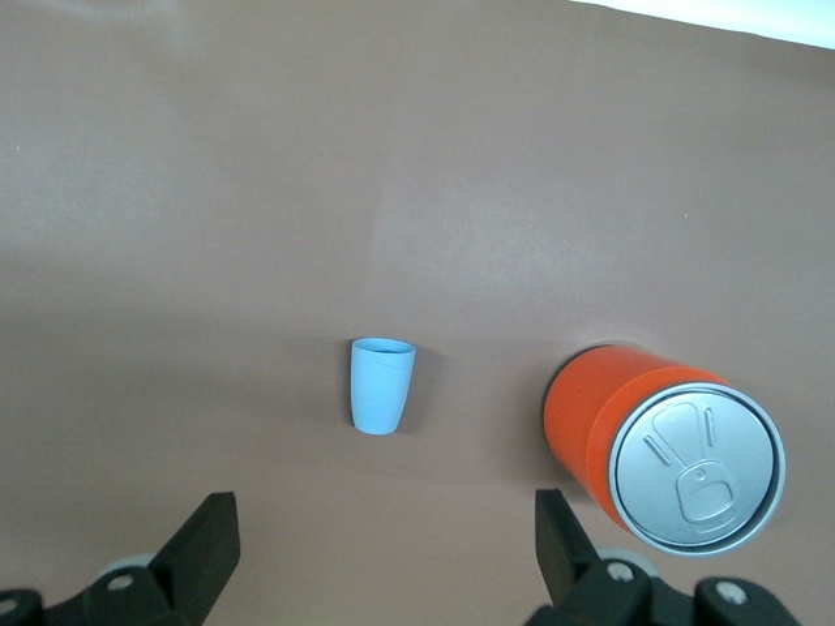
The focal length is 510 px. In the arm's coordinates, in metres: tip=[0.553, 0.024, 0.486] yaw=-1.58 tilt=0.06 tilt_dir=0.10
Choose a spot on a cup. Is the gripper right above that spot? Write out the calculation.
Cup: pixel (381, 361)
Where the gripper would land: (411, 341)
Error right in the image ≈ -0.034 m
Error up in the image ≈ -0.016 m
Image right, in the arm's axes = (cos(yaw), sin(yaw)) = (cos(-1.58), sin(-1.58)) = (-0.009, -1.000)
Image up, in the arm's axes = (-sin(yaw), cos(yaw)) = (1.000, -0.009)
Move = error right × image right + error up × image up = -0.034 × (-0.009, -1.000) + (-0.016) × (1.000, -0.009) = (-0.016, 0.034) m
Target = tip + move = (0.553, 0.024) + (-0.016, 0.034) = (0.537, 0.058) m
Length of the move = √((-0.016)² + 0.034²) = 0.038 m
Lined up (within 0.02 m)? 0.038 ≥ 0.02, so no
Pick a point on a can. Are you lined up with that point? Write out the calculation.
Can: pixel (673, 450)
Where the gripper would land: (411, 341)
Error right in the image ≈ 0.241 m
Error up in the image ≈ -0.083 m
Image right, in the arm's axes = (cos(yaw), sin(yaw)) = (cos(-1.58), sin(-1.58)) = (-0.009, -1.000)
Image up, in the arm's axes = (-sin(yaw), cos(yaw)) = (1.000, -0.009)
Move = error right × image right + error up × image up = 0.241 × (-0.009, -1.000) + (-0.083) × (1.000, -0.009) = (-0.085, -0.240) m
Target = tip + move = (0.553, 0.024) + (-0.085, -0.240) = (0.468, -0.216) m
Length of the move = √((-0.085)² + (-0.240)²) = 0.255 m
Lined up (within 0.02 m)? 0.255 ≥ 0.02, so no
